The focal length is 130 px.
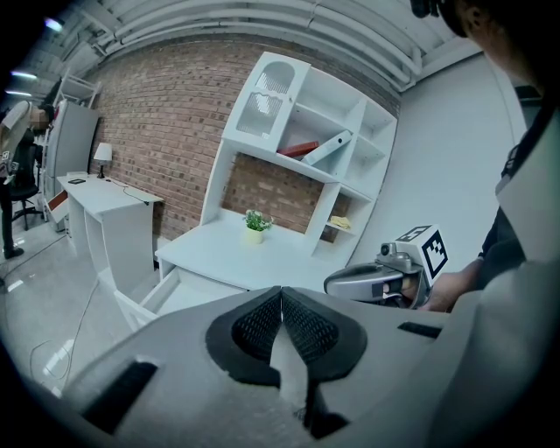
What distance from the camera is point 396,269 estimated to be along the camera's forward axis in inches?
5.56

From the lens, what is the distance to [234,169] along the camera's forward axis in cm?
92.9

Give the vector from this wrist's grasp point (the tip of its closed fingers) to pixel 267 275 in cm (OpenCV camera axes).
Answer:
(-6.2, 16.2, 41.7)

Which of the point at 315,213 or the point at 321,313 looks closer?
the point at 321,313

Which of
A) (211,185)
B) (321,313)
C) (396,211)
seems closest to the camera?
(321,313)

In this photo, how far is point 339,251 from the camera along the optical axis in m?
0.96

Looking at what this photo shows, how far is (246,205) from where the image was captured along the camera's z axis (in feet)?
3.32

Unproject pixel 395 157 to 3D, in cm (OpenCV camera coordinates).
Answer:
(108.2, -62.1, 94.0)

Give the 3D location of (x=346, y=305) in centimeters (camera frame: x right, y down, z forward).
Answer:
(4.2, 5.3, 7.2)

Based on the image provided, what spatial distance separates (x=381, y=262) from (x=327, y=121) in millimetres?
810

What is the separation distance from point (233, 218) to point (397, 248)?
948mm

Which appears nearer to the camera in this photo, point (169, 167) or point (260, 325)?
point (260, 325)

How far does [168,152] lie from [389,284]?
4.763ft

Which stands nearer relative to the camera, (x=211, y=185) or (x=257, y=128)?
(x=257, y=128)

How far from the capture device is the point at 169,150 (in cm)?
82.8

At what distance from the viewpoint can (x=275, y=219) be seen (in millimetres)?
1060

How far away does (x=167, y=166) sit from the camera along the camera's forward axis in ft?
2.83

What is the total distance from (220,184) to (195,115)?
2.220 ft

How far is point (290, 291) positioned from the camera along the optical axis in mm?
98

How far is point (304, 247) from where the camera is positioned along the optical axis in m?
0.94

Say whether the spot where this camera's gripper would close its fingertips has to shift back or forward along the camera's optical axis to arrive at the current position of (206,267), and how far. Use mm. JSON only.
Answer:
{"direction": "forward", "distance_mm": 324}

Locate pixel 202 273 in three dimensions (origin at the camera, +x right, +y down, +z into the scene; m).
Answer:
(-0.269, 0.173, 0.404)

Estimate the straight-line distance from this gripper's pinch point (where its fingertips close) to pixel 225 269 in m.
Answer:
0.43

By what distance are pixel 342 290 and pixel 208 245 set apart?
585 mm

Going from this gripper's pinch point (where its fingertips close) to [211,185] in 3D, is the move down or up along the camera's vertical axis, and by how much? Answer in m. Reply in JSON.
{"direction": "up", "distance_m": 0.264}

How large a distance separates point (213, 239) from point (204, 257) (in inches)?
6.68

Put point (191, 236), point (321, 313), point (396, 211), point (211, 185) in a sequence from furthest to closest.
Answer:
point (396, 211), point (211, 185), point (191, 236), point (321, 313)
